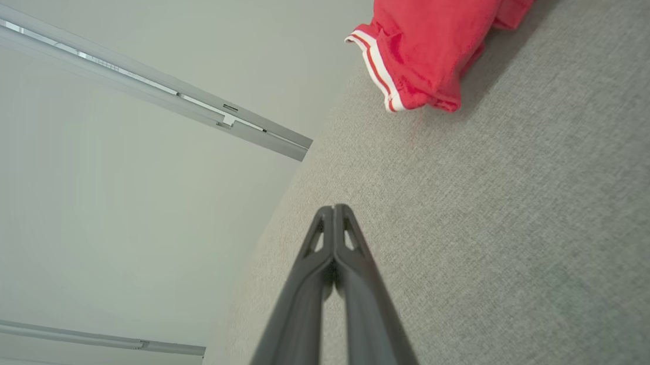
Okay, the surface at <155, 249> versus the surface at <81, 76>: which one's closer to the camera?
The surface at <81, 76>.

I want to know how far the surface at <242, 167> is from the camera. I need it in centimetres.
Roughly 80.0 cm.

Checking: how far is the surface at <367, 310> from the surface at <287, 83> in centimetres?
Roughly 71.4 cm.

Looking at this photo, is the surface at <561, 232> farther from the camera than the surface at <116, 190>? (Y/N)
N.

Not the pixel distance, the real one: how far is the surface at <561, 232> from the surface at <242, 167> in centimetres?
Roughly 75.3 cm.

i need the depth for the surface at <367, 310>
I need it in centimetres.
Roughly 6.4 cm.

